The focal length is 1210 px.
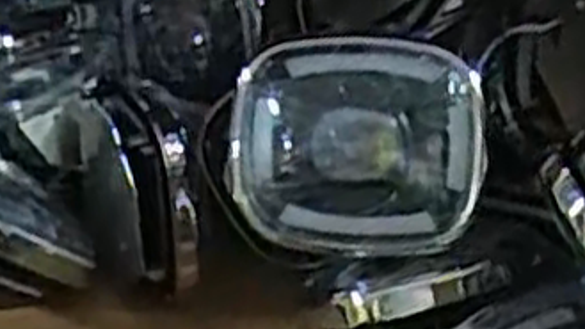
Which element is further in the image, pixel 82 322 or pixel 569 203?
pixel 82 322

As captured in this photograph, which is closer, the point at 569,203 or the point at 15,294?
the point at 569,203

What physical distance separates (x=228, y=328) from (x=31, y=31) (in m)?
0.18

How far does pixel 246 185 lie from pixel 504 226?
0.406ft

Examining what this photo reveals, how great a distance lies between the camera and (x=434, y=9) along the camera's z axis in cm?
59.4

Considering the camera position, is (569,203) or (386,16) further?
(386,16)

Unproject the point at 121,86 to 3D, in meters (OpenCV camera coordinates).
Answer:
(-0.088, -0.041, 0.635)

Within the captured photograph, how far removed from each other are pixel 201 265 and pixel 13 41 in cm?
15.5

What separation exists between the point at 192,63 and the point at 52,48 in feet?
0.30

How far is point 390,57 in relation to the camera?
53.0cm

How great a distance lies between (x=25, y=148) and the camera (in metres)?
0.64

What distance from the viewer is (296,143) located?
1.790 feet

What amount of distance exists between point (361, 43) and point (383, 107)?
30 mm

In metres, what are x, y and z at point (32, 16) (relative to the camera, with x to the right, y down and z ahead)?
(-0.120, -0.068, 0.569)

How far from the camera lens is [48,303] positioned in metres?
0.62

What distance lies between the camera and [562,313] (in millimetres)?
520

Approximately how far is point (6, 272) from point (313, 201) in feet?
0.53

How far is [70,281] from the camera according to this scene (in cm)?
62.0

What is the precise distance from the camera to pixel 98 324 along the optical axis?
63.3 centimetres

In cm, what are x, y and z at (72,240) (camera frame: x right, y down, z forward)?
(-11.1, 3.8, 61.9)

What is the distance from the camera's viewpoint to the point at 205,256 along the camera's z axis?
0.64 meters
